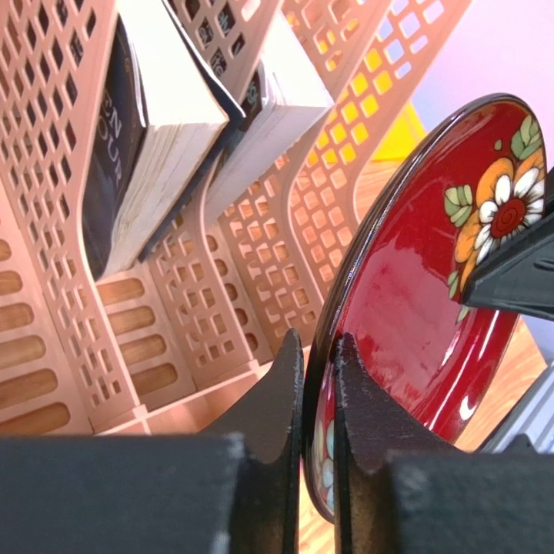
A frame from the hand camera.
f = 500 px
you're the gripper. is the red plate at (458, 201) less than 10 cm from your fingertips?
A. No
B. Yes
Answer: B
